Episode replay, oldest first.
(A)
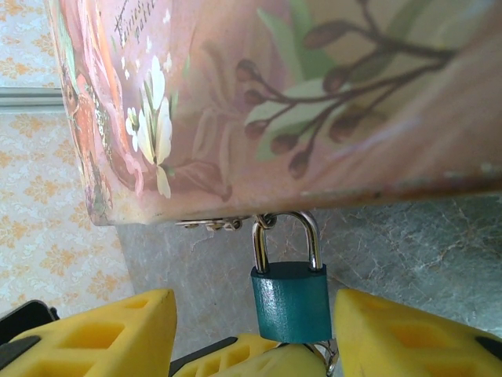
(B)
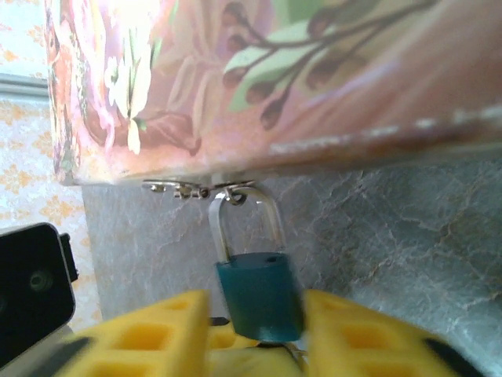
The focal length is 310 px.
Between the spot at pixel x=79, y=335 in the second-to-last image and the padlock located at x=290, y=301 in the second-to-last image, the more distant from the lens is the padlock located at x=290, y=301 in the second-to-last image.
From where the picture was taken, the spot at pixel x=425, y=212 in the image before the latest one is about 11.0 cm away.
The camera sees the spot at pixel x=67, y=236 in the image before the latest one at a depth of 59.0 cm.
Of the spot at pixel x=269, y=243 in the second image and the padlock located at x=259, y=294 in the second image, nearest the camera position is the padlock located at x=259, y=294 in the second image.
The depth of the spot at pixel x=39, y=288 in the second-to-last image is 54.2 cm.
